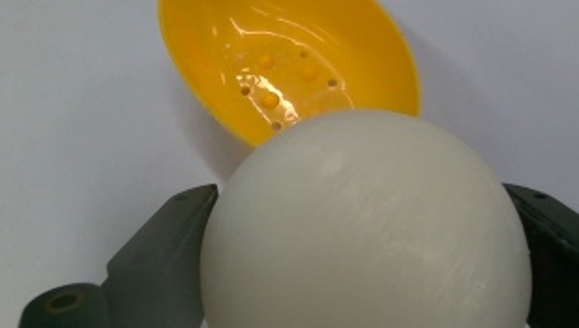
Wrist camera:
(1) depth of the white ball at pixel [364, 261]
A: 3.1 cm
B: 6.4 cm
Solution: B
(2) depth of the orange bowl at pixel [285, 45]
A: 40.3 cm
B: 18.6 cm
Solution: B
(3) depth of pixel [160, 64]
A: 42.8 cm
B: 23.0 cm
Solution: B
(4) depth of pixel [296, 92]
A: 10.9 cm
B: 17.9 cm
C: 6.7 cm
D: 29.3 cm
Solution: B
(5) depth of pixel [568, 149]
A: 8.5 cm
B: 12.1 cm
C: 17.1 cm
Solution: C
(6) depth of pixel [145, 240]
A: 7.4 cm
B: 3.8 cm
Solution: A
